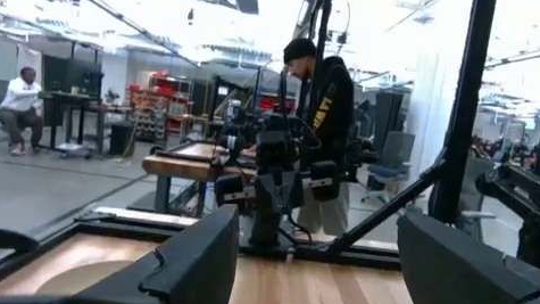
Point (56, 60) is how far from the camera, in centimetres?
502.8 centimetres.
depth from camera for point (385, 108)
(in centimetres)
490.6 centimetres.
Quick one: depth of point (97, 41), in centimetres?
520.7 centimetres.
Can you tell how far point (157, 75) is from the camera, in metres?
5.199 metres.
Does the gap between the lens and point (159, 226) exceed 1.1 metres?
No.
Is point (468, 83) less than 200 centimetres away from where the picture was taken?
Yes.
